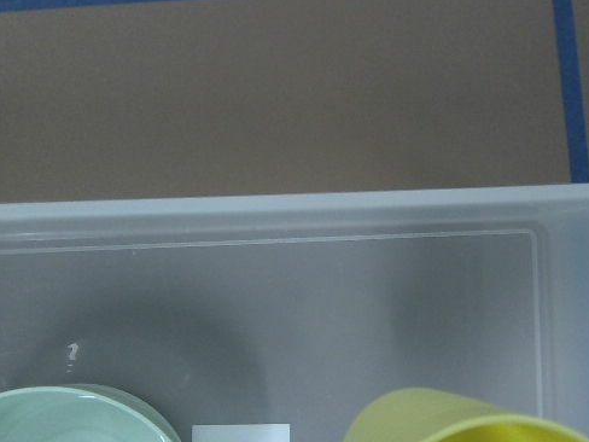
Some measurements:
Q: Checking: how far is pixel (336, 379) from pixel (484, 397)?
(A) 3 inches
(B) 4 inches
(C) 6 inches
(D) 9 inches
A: A
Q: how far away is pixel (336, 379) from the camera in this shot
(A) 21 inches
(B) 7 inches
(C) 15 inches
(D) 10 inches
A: D
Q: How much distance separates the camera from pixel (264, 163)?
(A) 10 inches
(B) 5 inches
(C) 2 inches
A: A
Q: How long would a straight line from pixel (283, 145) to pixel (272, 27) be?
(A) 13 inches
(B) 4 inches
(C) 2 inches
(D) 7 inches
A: C
